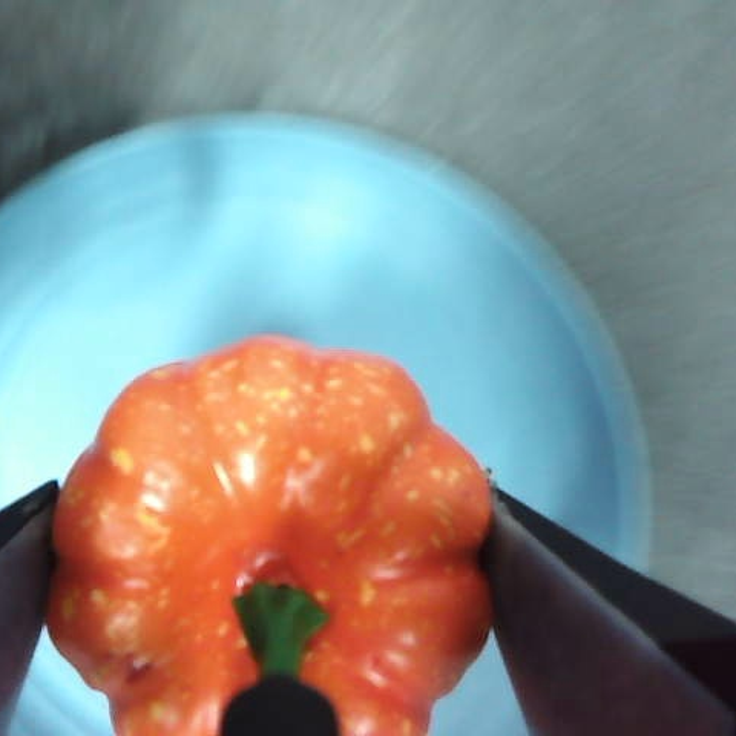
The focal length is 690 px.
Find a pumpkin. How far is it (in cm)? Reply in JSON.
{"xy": [272, 529], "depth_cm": 10.5}
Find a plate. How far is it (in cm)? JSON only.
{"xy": [227, 261], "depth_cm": 21.1}
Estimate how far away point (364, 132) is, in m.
0.22
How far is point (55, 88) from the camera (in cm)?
21.6
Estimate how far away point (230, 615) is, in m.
0.10
